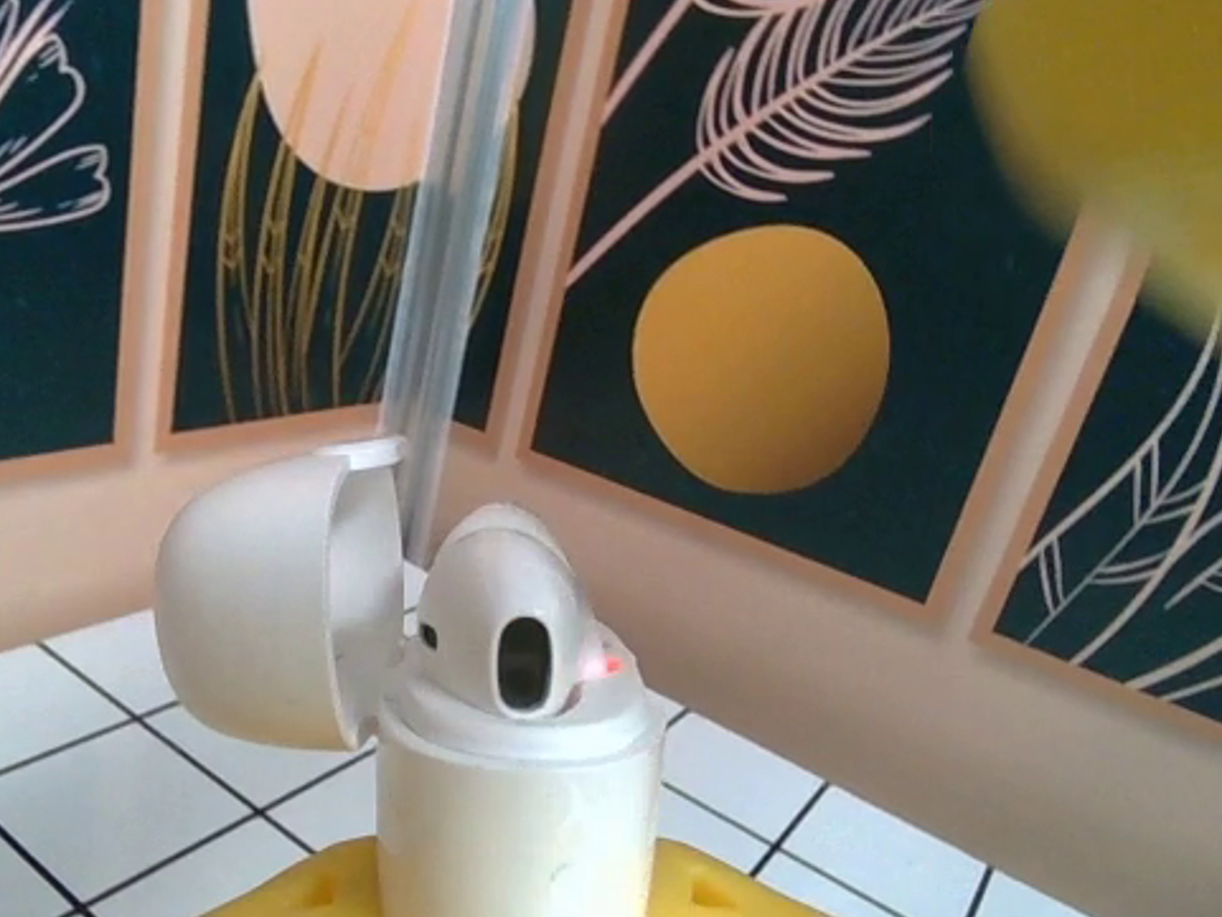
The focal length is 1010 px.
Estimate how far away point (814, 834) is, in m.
0.577
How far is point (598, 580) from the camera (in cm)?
77.6
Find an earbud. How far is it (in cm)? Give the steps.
Position in the image: (504, 618)
Endpoints: (431, 575), (590, 655)
Size in the image = √((590 − 431)² + (655 − 575)²) = 178 px
Actual size ≈ 1.2 cm
Depth = focal length × actual size / size in the image = 1010 × 1.2 / 178 = 6.8 cm
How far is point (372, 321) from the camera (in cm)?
76.8
